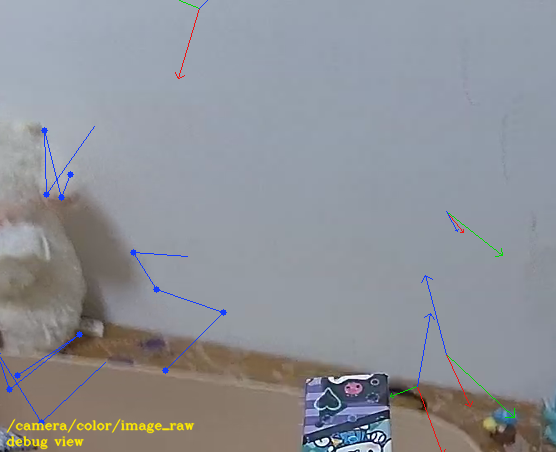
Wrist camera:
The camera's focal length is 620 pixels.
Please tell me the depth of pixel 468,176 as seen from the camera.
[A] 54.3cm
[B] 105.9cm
[A] 54.3cm
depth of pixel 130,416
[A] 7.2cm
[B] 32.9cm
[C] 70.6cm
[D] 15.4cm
[B] 32.9cm
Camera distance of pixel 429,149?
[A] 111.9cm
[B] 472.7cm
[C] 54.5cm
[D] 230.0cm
[C] 54.5cm
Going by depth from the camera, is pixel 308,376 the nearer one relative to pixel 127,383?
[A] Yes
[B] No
[B] No
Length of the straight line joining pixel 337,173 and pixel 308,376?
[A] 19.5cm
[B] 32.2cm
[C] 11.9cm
[A] 19.5cm
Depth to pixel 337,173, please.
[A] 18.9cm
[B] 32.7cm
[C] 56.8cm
[C] 56.8cm
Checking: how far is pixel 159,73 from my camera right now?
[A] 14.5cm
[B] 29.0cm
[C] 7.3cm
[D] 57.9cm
[D] 57.9cm
